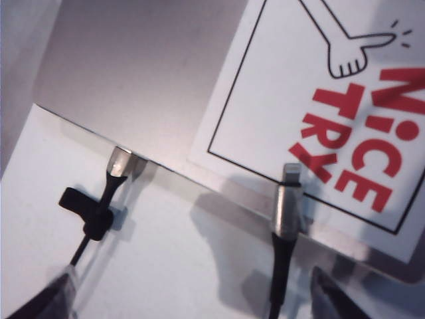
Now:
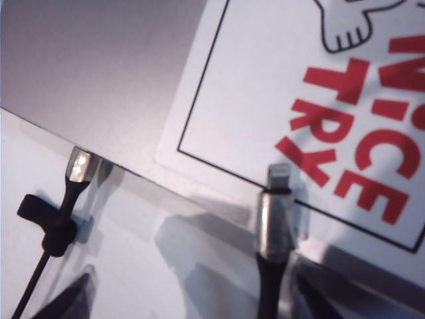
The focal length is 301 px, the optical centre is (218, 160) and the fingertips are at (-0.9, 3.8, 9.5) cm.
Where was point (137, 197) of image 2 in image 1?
[167, 190]
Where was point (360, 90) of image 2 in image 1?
[357, 108]
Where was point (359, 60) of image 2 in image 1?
[357, 84]
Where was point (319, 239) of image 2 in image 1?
[322, 224]
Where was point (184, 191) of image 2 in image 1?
[212, 184]
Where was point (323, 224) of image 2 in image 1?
[325, 212]
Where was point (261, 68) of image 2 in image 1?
[279, 88]
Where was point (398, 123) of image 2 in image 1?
[385, 135]
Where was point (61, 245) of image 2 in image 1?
[99, 231]
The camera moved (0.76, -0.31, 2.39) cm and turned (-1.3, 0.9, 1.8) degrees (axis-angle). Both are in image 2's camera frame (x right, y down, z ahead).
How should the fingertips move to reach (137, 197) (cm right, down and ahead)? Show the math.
Same point in image 1: (167, 190)
Lens distortion: small
Corrected for the turn = (167, 190) rotated by (1.3, -0.9, -1.8) degrees = (163, 185)
Disparity in x = 163 - 137 = 26 px
Pixels from centre = 163 - 218 = -55 px
Depth = (focal length * move right - pixels from centre * move ahead) / disparity = (301 * 0.76 - (-55) * 2.39) / 26 = (228.76 - (-131.45)) / 26 = 360.21 / 26 = 13.9 cm
Right of the camera = (x - centre x) * depth / focal length = (137 - 218) * 13.9 / 301 = -3.7 cm
Down from the camera = (y - centre y) * depth / focal length = (197 - 160) * 13.9 / 301 = 1.7 cm
Offset = (right, down, depth) - fingertips = (-3.7, 1.7, 13.9) - (-0.9, 3.8, 9.5) = (-2.8, -2.1, 4.4) cm
Would closing now pinch that exact spot? no
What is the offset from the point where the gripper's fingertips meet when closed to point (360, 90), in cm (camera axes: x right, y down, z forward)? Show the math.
Same point in image 1: (357, 108)
Lens distortion: small
Corrected for the turn = (357, 108) rotated by (1.3, -0.9, -1.8) degrees = (350, 97)
Disparity in x = 350 - 360 = -10 px
Pixels from centre = 350 - 218 = 132 px
Depth = (focal length * move right - pixels from centre * move ahead) / disparity = (301 * 0.76 - 132 * 2.39) / (-10) = (228.76 - 315.48) / (-10) = -86.72 / (-10) = 8.7 cm
Right of the camera = (x - centre x) * depth / focal length = (360 - 218) * 8.7 / 301 = 4.1 cm
Down from the camera = (y - centre y) * depth / focal length = (90 - 160) * 8.7 / 301 = -2.0 cm
Offset = (right, down, depth) - fingertips = (4.1, -2.0, 8.7) - (-0.9, 3.8, 9.5) = (5.0, -5.8, -0.8) cm
Would closing now pinch that exact spot? no
